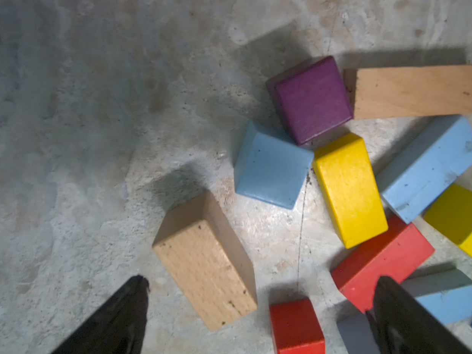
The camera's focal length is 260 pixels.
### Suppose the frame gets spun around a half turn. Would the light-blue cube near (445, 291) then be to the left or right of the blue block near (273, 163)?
Left

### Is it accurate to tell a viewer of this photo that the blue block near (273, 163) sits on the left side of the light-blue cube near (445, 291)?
Yes

